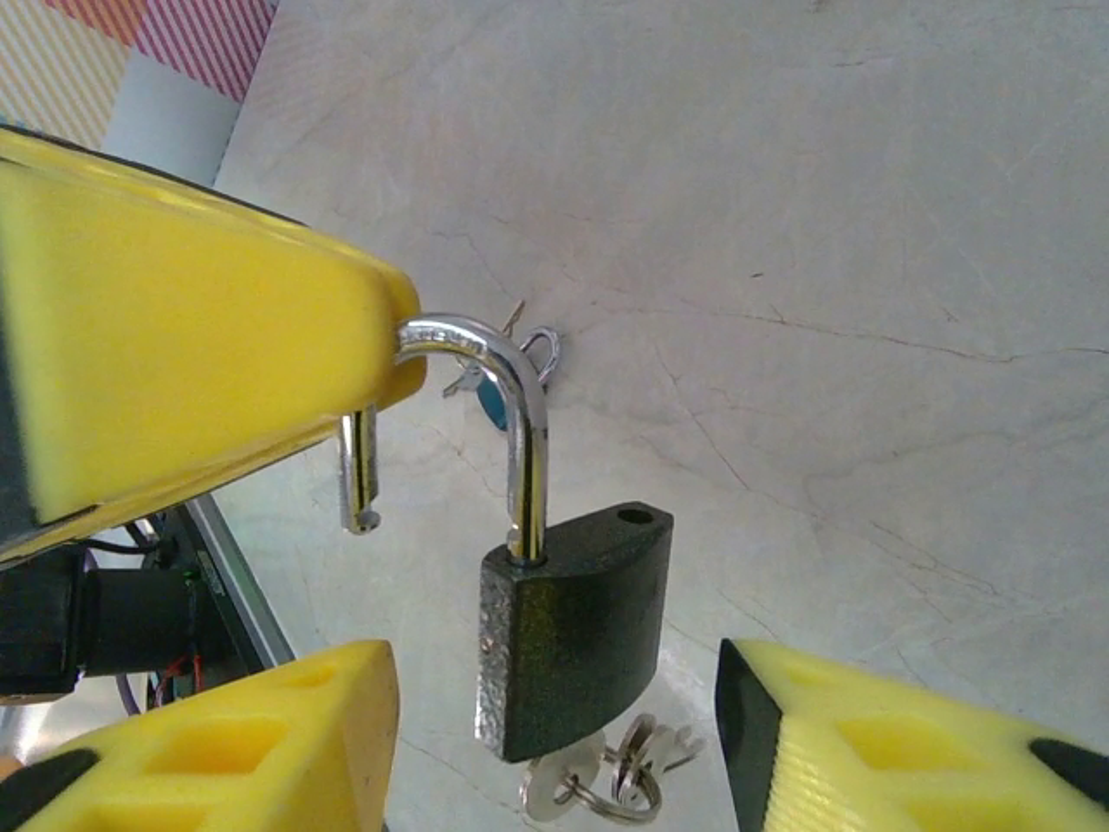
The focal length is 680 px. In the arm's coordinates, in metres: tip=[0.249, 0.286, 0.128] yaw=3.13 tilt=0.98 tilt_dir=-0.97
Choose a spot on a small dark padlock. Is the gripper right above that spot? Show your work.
Small dark padlock: at (572, 631)
Where the gripper would land: (557, 675)
Error right in the image ≈ 0.006 m
Error up in the image ≈ 0.006 m
Image right, in the arm's axes = (cos(yaw), sin(yaw)) = (cos(3.13), sin(3.13)) = (-1.000, 0.012)
Image up, in the arm's axes = (-sin(yaw), cos(yaw)) = (-0.012, -1.000)
Move = error right × image right + error up × image up = 0.006 × (-1.000, 0.012) + 0.006 × (-0.012, -1.000) = (-0.006, -0.006) m
Goal = tip + move = (0.249, 0.286) + (-0.006, -0.006) = (0.243, 0.280) m
Distance to move = √((-0.006)² + (-0.006)²) = 0.008 m
Lined up (within 0.02 m)? 0.008 < 0.02, so yes
